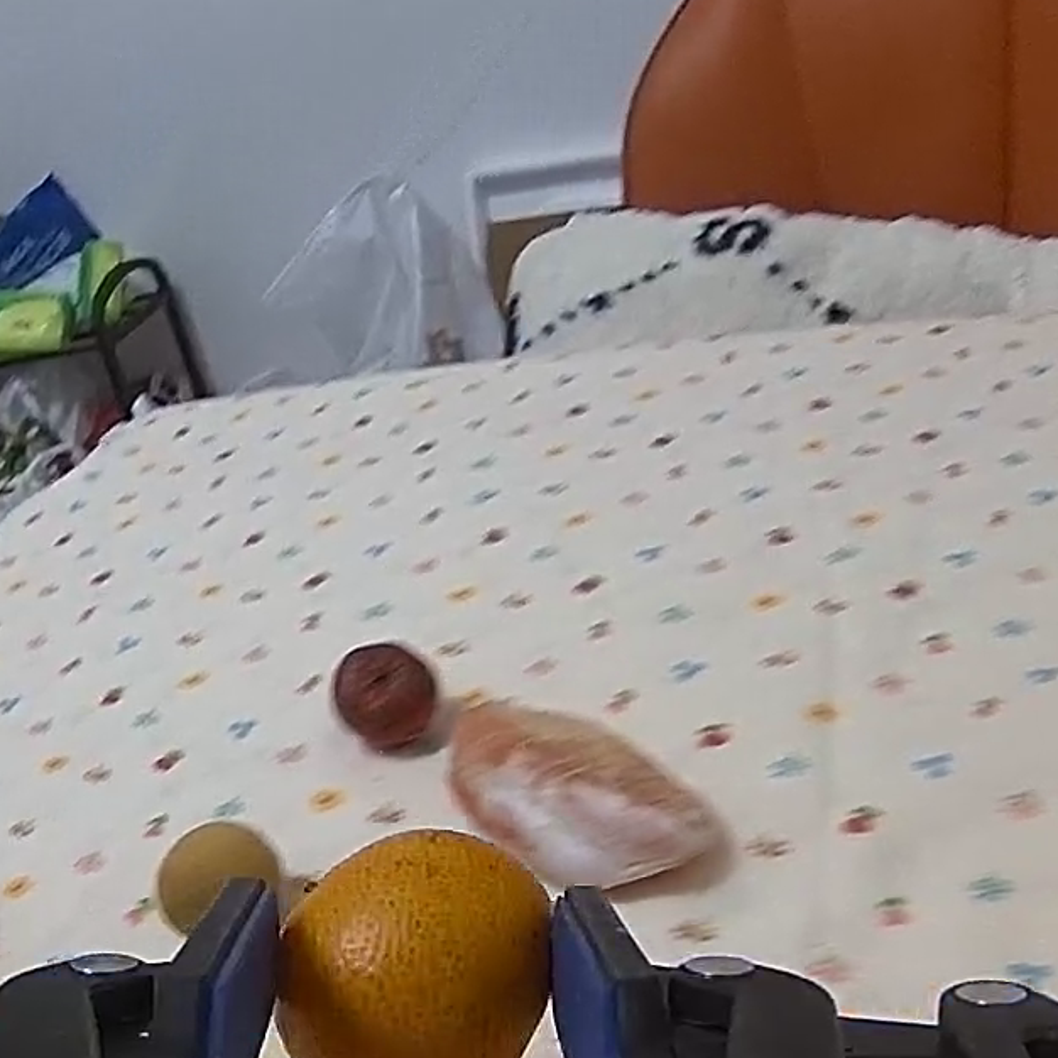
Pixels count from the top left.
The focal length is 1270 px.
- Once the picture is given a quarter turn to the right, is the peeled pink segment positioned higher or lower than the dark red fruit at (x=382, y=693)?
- Lower.
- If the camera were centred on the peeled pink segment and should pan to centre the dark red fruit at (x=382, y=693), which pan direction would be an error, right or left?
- Right.
